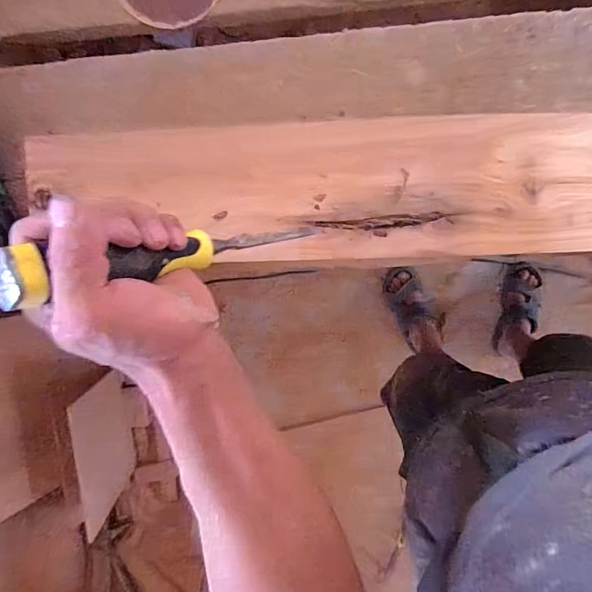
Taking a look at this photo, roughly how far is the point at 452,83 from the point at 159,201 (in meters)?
0.421

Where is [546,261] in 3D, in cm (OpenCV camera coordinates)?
(75.3, -10.6, 121.9)

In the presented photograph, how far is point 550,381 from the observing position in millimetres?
499

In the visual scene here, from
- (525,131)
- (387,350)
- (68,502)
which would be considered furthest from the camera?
(68,502)

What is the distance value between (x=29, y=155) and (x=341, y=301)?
958 millimetres

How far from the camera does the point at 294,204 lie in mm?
461

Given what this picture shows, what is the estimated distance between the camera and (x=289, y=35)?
578 millimetres

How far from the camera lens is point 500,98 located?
0.533 metres

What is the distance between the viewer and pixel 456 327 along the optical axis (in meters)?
1.253

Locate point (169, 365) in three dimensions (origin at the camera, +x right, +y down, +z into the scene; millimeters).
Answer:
(-71, 38, 257)

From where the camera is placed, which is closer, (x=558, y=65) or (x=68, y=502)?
(x=558, y=65)

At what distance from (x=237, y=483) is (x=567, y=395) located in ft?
1.165

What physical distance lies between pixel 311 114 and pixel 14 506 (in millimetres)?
1339

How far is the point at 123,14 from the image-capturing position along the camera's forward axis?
60.7 cm

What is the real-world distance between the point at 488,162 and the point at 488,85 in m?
0.191

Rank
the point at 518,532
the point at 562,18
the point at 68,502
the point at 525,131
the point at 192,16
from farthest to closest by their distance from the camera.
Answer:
1. the point at 68,502
2. the point at 192,16
3. the point at 562,18
4. the point at 525,131
5. the point at 518,532

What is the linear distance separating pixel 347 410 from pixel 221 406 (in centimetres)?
116.9

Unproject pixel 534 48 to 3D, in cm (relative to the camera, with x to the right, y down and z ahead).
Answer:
(31.8, -33.1, 51.5)

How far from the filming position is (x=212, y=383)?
10.89 inches

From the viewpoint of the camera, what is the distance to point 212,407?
0.276m

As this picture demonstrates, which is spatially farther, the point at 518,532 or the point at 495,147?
the point at 495,147

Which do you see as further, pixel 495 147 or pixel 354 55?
pixel 354 55

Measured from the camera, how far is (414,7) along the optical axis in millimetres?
540
